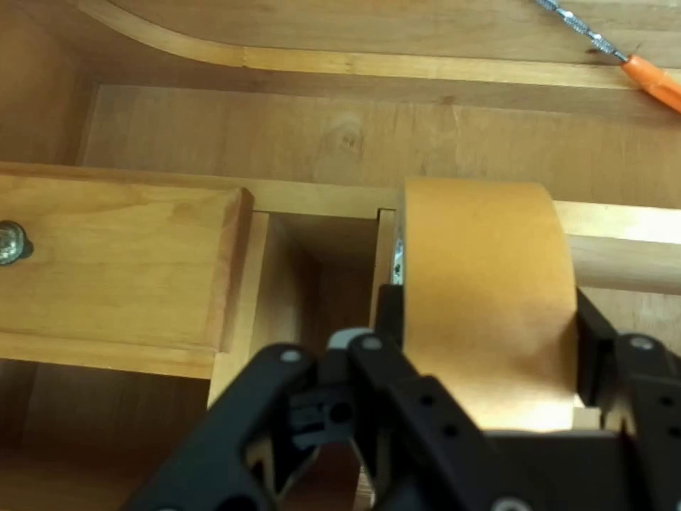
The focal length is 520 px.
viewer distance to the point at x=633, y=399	0.092 meters
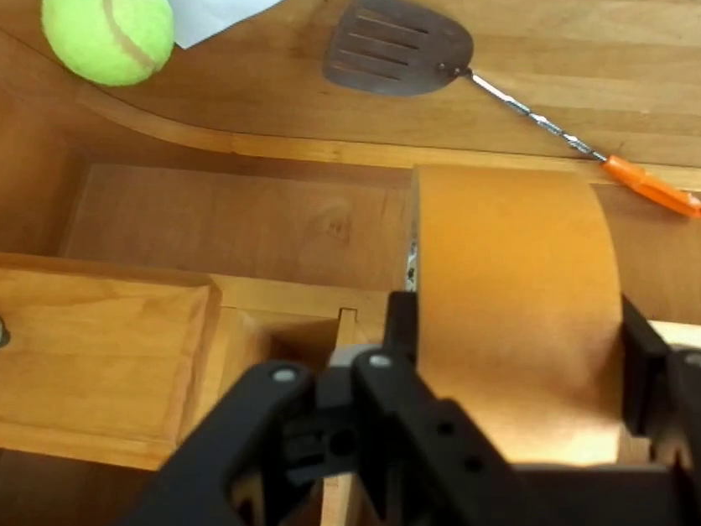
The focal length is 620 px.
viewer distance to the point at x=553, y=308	0.144 meters
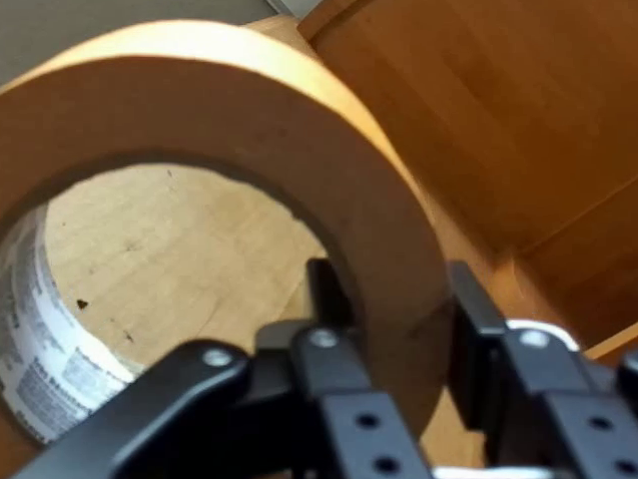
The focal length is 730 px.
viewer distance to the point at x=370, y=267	0.140 meters
